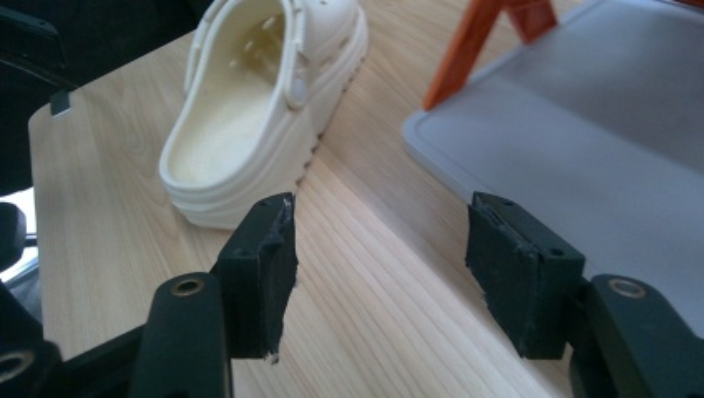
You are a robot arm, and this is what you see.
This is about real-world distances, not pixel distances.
1. What's the as-the-crow-flies distance from pixel [558, 166] to pixel [118, 47]?
46.4 inches
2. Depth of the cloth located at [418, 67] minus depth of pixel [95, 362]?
No cloth visible
3. Is there a grey bottom plate in view?
Yes
